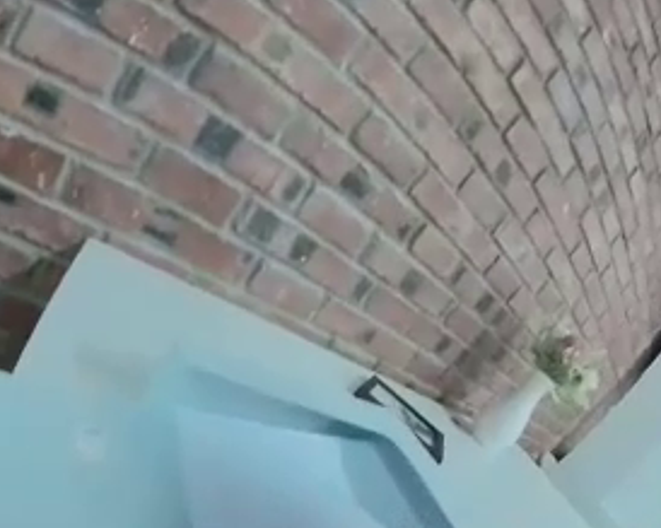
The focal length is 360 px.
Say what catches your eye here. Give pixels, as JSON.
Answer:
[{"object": "sheet", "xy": [293, 485]}]

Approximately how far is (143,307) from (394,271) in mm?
384

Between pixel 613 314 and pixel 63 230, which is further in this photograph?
pixel 613 314

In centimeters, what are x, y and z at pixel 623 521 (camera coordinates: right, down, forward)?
(130.0, 103.3, 104.8)

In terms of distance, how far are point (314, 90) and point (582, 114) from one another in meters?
0.521

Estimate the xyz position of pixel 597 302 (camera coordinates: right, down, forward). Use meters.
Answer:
(0.773, 0.075, 0.926)

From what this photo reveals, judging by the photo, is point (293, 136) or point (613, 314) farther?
point (613, 314)

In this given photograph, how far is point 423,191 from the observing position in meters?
0.559

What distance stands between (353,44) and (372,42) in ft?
0.084

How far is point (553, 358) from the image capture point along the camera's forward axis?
68.6cm

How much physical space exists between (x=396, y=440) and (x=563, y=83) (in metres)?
0.656

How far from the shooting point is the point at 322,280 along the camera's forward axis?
0.550m

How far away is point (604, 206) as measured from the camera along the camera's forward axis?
0.753m

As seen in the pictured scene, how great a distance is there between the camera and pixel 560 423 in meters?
1.271

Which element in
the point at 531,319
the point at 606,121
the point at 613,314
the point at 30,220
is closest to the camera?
the point at 30,220

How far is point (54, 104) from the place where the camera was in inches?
13.39

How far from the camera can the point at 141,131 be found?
1.272 ft

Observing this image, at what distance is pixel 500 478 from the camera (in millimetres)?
619
